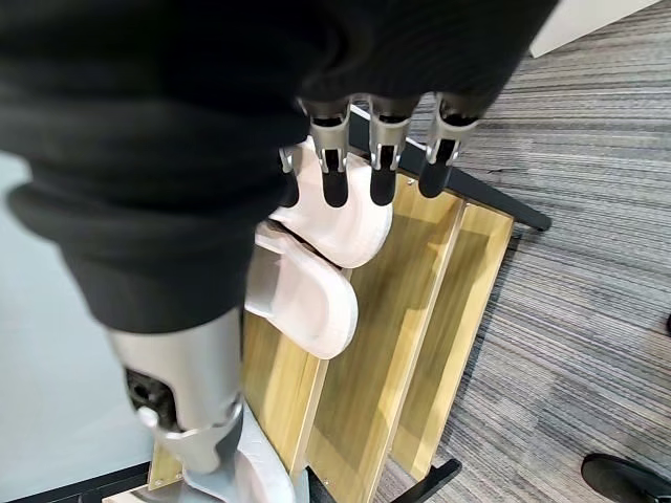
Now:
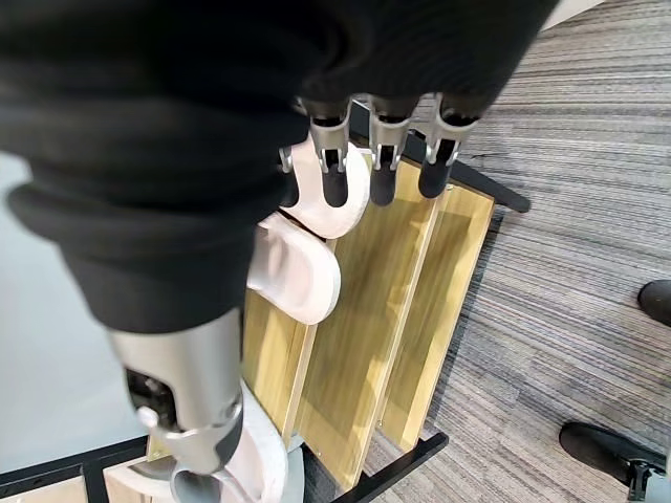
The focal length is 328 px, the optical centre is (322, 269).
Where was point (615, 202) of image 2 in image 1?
[643, 222]
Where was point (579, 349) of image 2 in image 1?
[603, 376]
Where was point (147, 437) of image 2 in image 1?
[148, 464]
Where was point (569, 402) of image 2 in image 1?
[592, 432]
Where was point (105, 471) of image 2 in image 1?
[105, 498]
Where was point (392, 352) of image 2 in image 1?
[406, 379]
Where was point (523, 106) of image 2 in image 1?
[543, 121]
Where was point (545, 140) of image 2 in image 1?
[567, 156]
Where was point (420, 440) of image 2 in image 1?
[433, 467]
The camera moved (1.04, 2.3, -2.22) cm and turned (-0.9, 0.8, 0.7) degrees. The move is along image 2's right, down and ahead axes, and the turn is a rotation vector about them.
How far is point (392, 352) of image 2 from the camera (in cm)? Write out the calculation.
Same point in image 1: (406, 379)
Lens distortion: small
Without the rotation = (406, 379) rotated by (0.9, -0.8, -0.7) degrees = (402, 372)
Parallax in y = 372 − 352 = 20 px
Pixels from centre = 372 − 269 = 103 px
Depth = (focal length × move down − pixels from centre × move ahead) / parallax = (328 × 2.3 − 103 × (-2.22)) / 20 = (754.4 − (-228.66)) / 20 = 983.06 / 20 = 49.2 cm
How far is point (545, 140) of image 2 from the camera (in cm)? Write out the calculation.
Same point in image 1: (567, 156)
Lens distortion: small
Without the rotation = (567, 156) rotated by (0.9, -0.8, -0.7) degrees = (560, 148)
Parallax in x = 560 − 545 = 15 px
Pixels from centre = 560 − 322 = 238 px
Depth = (focal length × move right − pixels from centre × move ahead) / parallax = (328 × 1.04 − 238 × (-2.22)) / 15 = (341.12 − (-528.36)) / 15 = 869.48 / 15 = 58.0 cm
